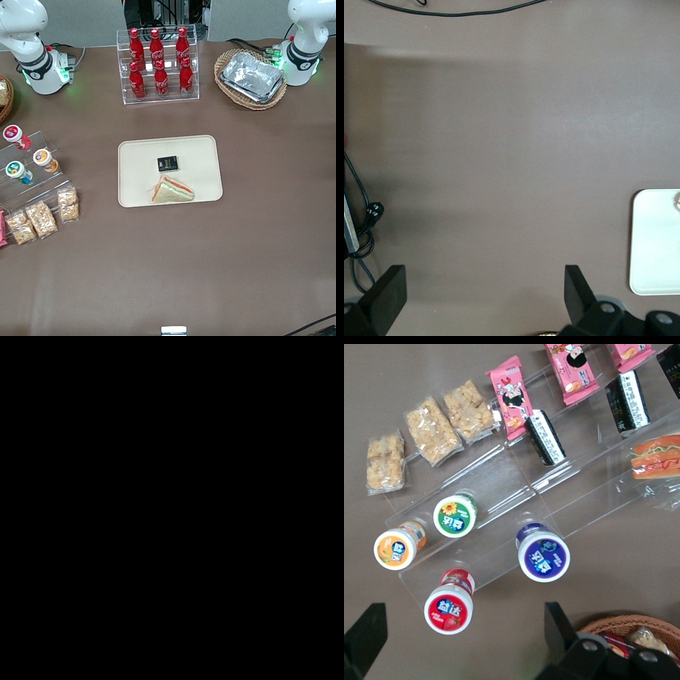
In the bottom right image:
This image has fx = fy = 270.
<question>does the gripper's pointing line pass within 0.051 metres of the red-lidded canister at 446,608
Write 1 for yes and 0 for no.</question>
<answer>0</answer>
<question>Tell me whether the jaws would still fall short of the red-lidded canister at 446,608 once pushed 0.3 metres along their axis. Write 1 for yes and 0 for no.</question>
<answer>0</answer>
